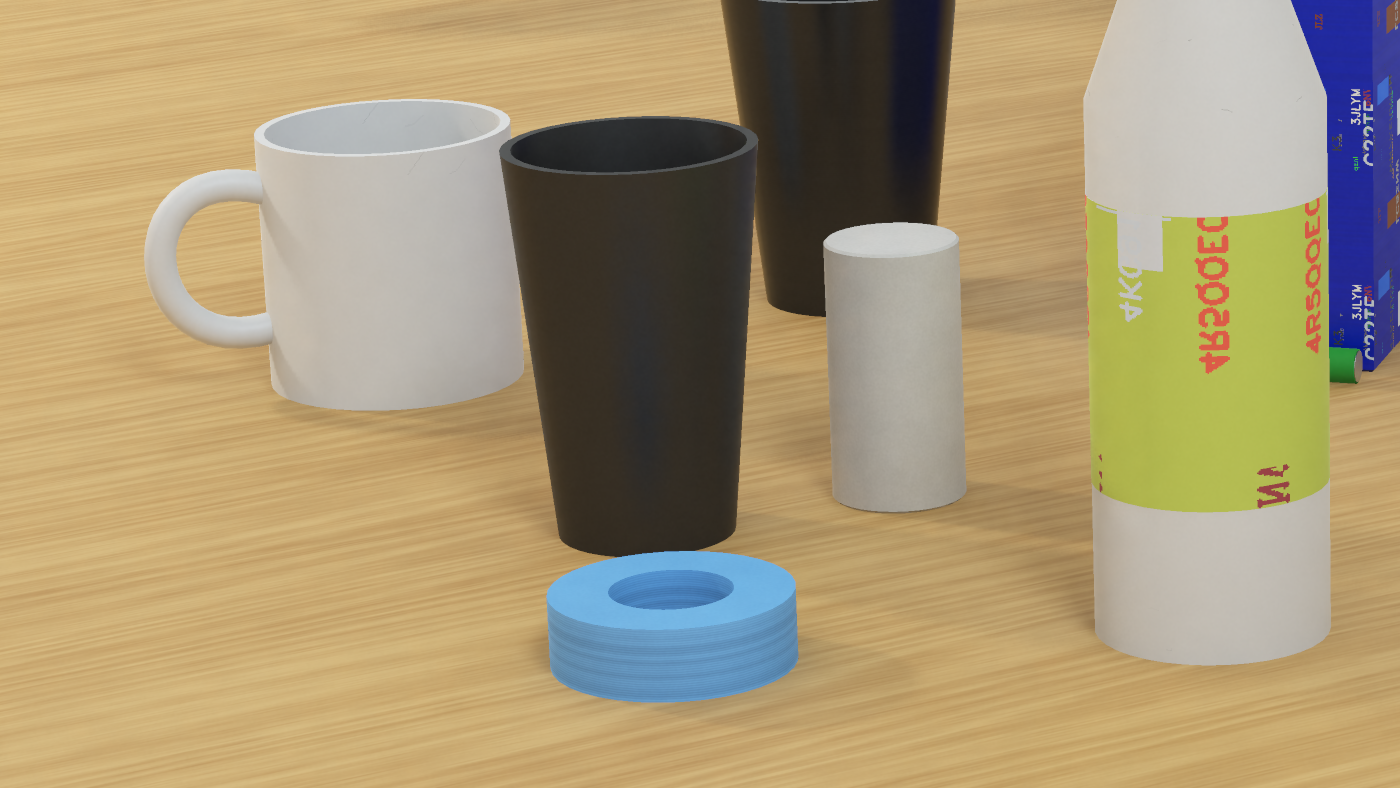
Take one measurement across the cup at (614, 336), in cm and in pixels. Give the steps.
Actual size ≈ 5.9 cm
Opposite edges: (529, 344), (747, 326)
Size in the image = √((747 - 529)² + (344 - 326)²) = 219 px
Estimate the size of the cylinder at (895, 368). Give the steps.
Actual size ≈ 8.1 cm
Opposite edges: (890, 223), (901, 512)
Size in the image = √((901 - 890)² + (512 - 223)²) = 289 px
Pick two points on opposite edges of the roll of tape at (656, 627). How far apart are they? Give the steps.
Actual size ≈ 6.2 cm
Opposite edges: (548, 633), (796, 620)
Size in the image = √((796 - 548)² + (633 - 620)²) = 248 px
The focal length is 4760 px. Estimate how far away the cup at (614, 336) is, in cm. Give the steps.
Depth = focal length × actual size / size in the image = 4760 × 5.9 / 219 = 128.2 cm
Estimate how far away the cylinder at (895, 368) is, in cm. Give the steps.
Depth = focal length × actual size / size in the image = 4760 × 8.1 / 289 = 133.4 cm
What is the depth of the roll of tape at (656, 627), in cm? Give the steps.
Depth = focal length × actual size / size in the image = 4760 × 6.2 / 248 = 119.0 cm
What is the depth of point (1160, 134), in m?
1.15
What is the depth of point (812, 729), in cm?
115.3
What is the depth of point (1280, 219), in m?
1.16
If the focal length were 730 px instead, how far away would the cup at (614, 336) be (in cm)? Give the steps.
Depth = focal length × actual size / size in the image = 730 × 5.9 / 219 = 19.7 cm
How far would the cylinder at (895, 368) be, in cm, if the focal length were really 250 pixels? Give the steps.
Depth = focal length × actual size / size in the image = 250 × 8.1 / 289 = 7.0 cm
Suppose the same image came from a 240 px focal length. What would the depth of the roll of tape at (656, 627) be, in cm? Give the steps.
Depth = focal length × actual size / size in the image = 240 × 6.2 / 248 = 6.0 cm
